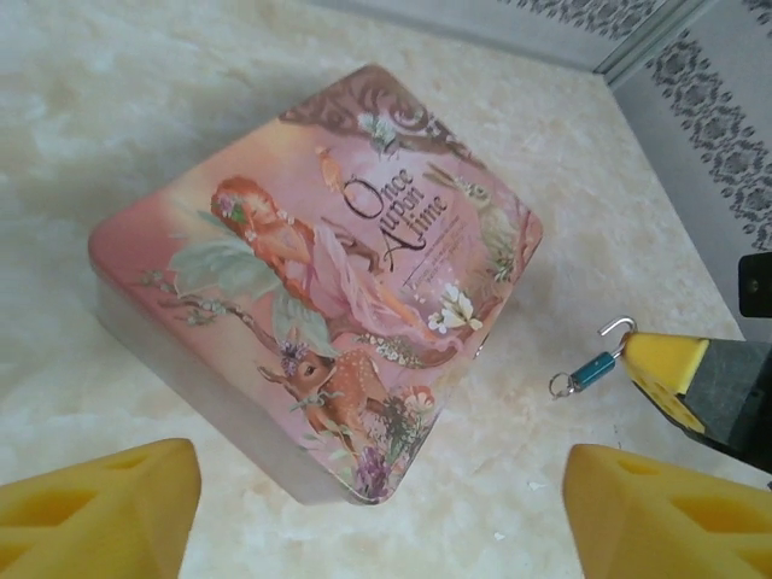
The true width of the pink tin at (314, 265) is 17.7 cm.
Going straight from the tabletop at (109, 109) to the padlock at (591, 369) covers 35.8 cm.
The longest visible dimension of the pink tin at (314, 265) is 25.3 cm.
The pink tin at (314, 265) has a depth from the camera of 24.8 cm.
